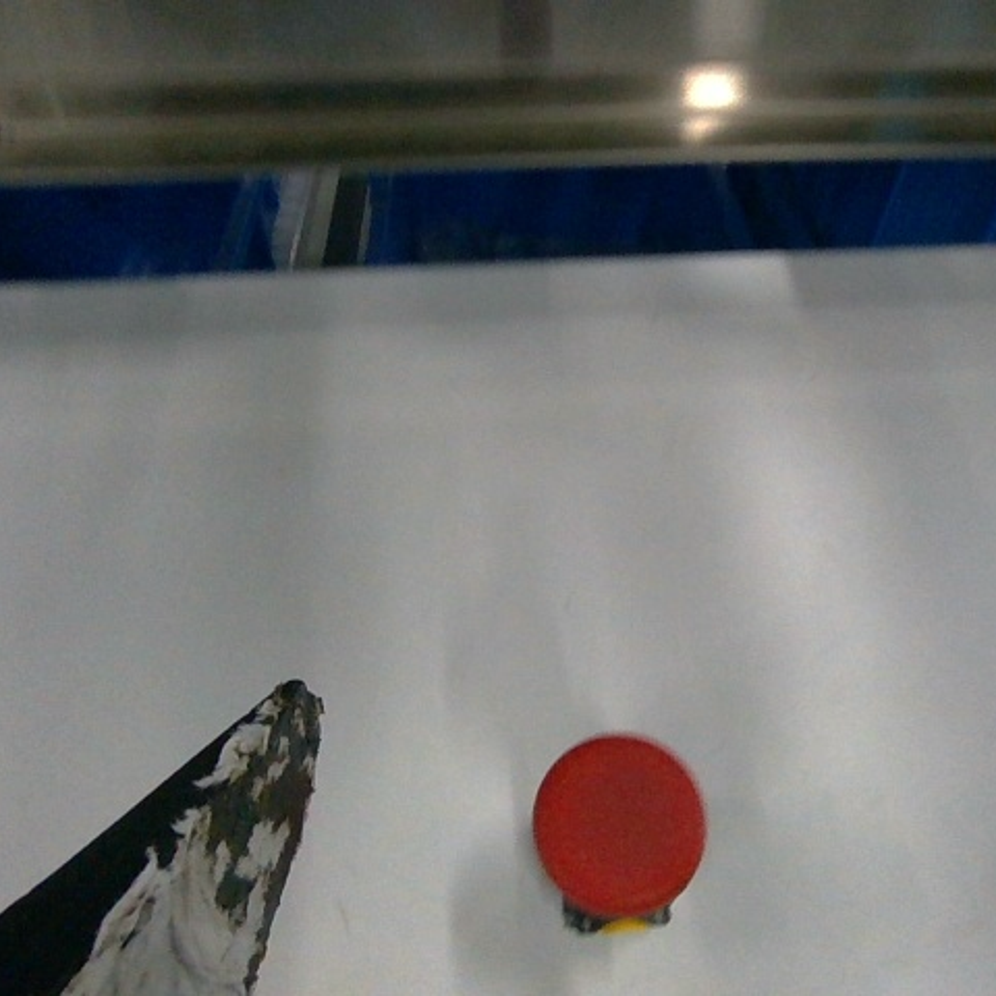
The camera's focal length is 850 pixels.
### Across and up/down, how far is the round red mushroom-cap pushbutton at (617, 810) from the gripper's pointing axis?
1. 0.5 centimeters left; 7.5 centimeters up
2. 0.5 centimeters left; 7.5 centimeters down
2

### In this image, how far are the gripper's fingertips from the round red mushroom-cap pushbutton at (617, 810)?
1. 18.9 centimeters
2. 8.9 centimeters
2

